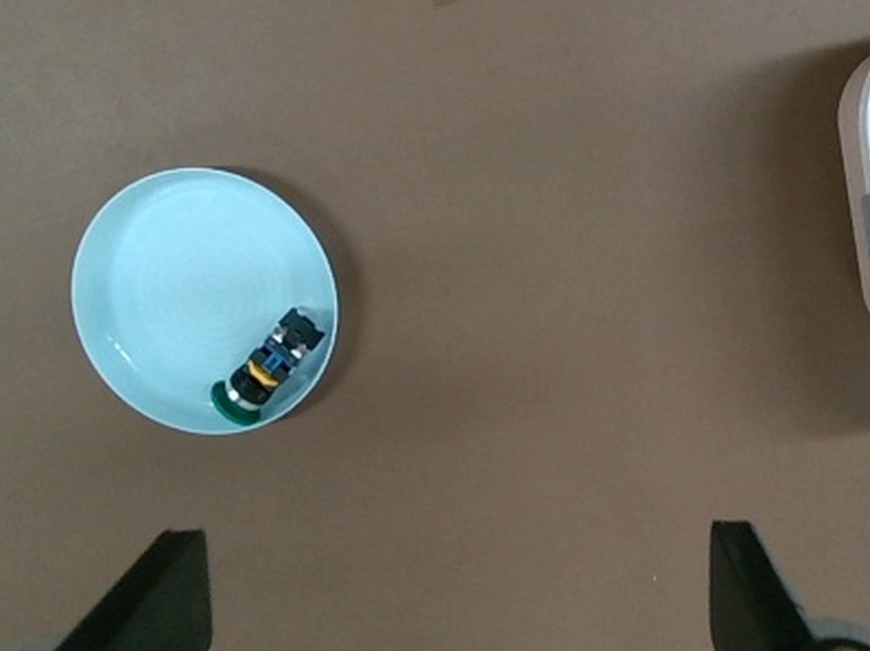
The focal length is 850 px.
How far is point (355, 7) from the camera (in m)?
0.548
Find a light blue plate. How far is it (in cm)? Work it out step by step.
Pixel: (193, 258)
Edges: (73, 301), (337, 301)
Size in pixels = 337 − 73 = 264 px
Actual size ≈ 18.6 cm
Distance from the camera = focal length × actual size / size in pixels = 850 × 18.6 / 264 = 59.9 cm
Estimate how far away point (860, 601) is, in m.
0.584
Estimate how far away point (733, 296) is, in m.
0.558
